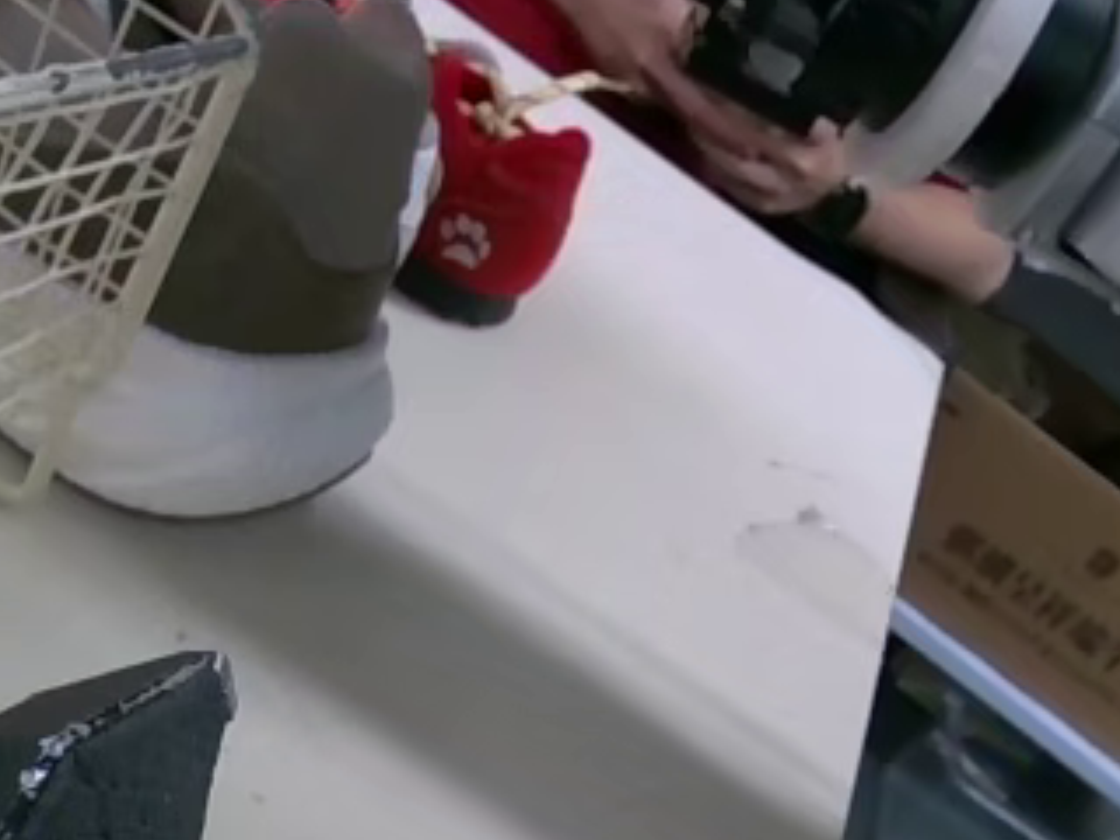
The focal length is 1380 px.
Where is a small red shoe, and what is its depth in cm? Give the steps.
Pixel: (498, 218)
Endpoints: (467, 324), (513, 98)
Apparent size = √((513 - 467)² + (324 - 98)²) = 231 px
Actual size ≈ 7.0 cm
Depth = focal length × actual size / apparent size = 1380 × 7.0 / 231 = 41.8 cm
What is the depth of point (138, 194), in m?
0.227
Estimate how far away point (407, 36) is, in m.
0.249
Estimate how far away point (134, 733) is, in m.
0.081
